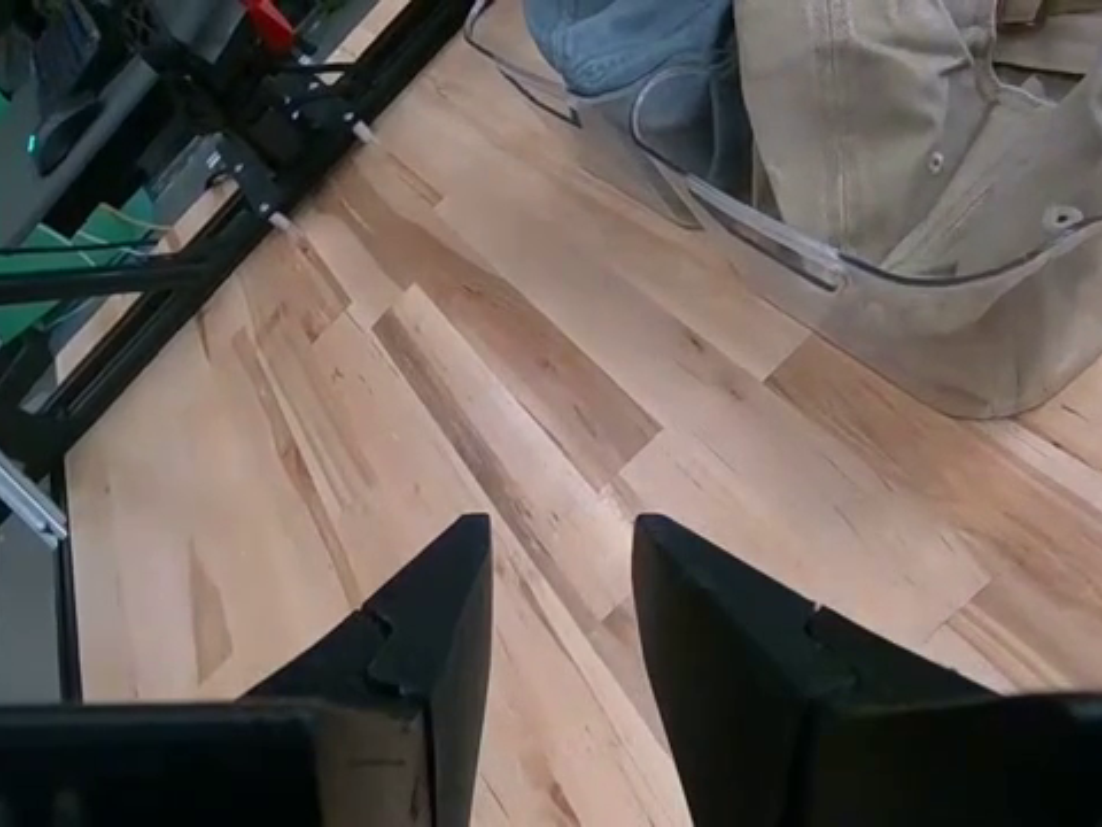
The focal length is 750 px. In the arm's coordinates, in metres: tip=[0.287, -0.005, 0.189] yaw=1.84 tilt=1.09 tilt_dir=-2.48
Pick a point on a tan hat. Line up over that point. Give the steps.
Tan hat: pixel (903, 138)
Going straight down, the gripper lands at: (900, 755)
Error right in the image ≈ 0.071 m
Error up in the image ≈ 0.204 m
Image right, in the arm's axes = (cos(yaw), sin(yaw)) = (cos(1.84), sin(1.84)) = (-0.266, 0.964)
Image up, in the arm's axes = (-sin(yaw), cos(yaw)) = (-0.964, -0.266)
Move = error right × image right + error up × image up = 0.071 × (-0.266, 0.964) + 0.204 × (-0.964, -0.266) = (-0.216, 0.014) m
Goal = tip + move = (0.287, -0.005) + (-0.216, 0.014) = (0.071, 0.009) m
Length of the move = √((-0.216)² + 0.014²) = 0.216 m
Lined up to begin with (within 0.02 m)? 0.216 ≥ 0.02, so no
